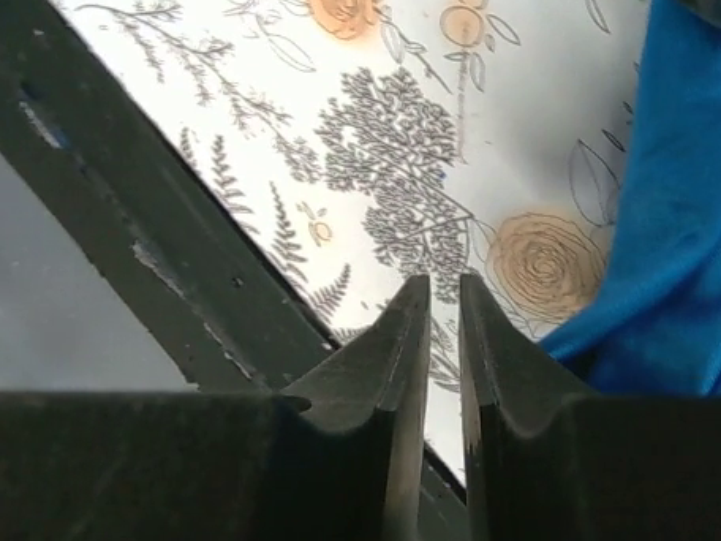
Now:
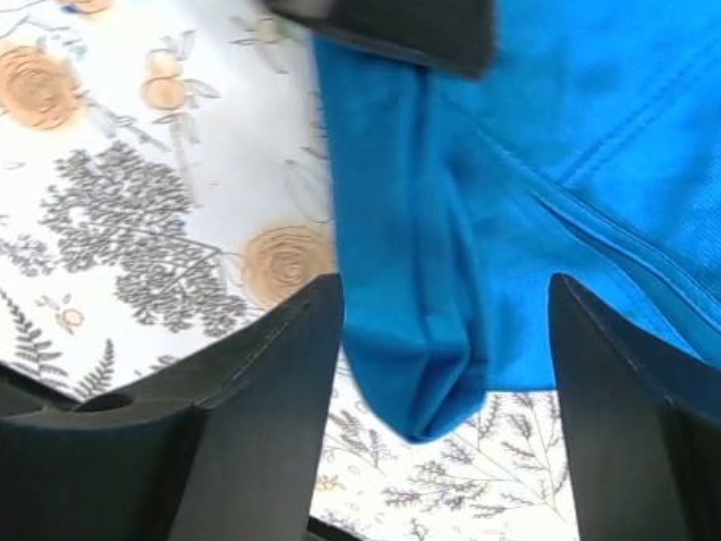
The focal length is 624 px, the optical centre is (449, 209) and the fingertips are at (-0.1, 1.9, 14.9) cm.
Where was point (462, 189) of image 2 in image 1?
out of view
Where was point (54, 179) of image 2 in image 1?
[337, 92]
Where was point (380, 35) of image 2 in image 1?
out of view
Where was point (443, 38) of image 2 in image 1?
out of view
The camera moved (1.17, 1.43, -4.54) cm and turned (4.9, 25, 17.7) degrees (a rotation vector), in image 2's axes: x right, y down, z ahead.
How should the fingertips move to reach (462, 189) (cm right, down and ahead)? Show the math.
In image 1: out of view, so can't triangulate
Depth ≈ 21.2 cm
Right of the camera = (x − centre x) × depth / focal length = (462 − 449) × 21.2 / 624 = 0.4 cm
Down from the camera = (y − centre y) × depth / focal length = (189 − 209) × 21.2 / 624 = -0.7 cm
From the fingertips = (right, down, depth) − fingertips = (0.4, -0.7, 21.2) − (-0.1, 1.9, 14.9) = (0.5, -2.6, 6.3) cm
Between the fingers? no
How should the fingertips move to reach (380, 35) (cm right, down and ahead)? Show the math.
In image 1: out of view, so can't triangulate
Depth ≈ 14.8 cm
Right of the camera = (x − centre x) × depth / focal length = (380 − 449) × 14.8 / 624 = -1.6 cm
Down from the camera = (y − centre y) × depth / focal length = (35 − 209) × 14.8 / 624 = -4.1 cm
From the fingertips = (right, down, depth) − fingertips = (-1.6, -4.1, 14.8) − (-0.1, 1.9, 14.9) = (-1.5, -6.0, -0.1) cm
Between the fingers? no
